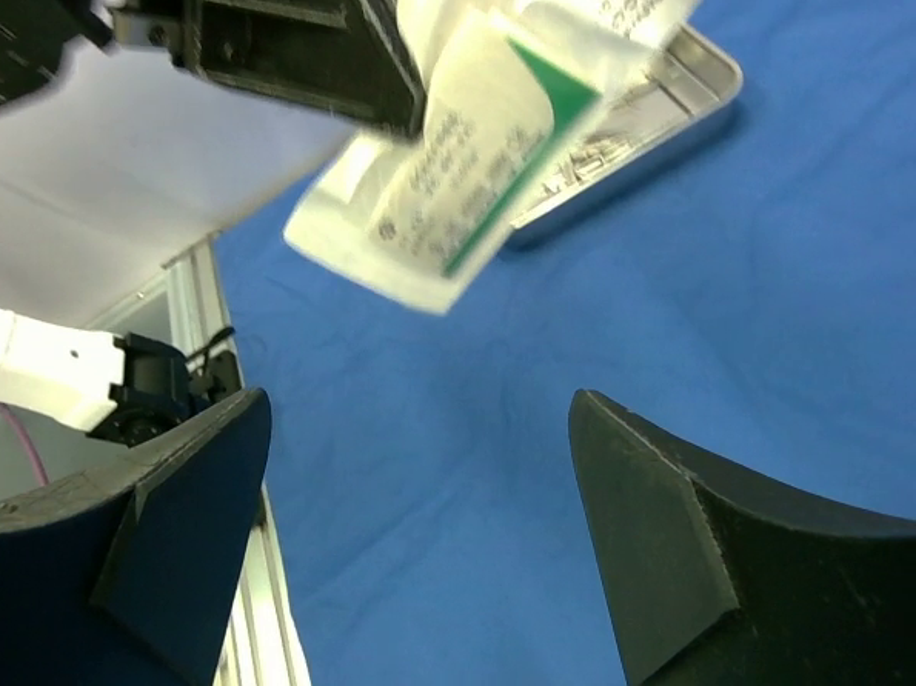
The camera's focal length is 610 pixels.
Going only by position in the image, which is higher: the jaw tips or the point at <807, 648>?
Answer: the jaw tips
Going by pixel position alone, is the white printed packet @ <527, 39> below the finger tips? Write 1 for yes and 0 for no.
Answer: 0
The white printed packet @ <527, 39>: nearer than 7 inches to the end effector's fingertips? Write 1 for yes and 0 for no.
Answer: 1
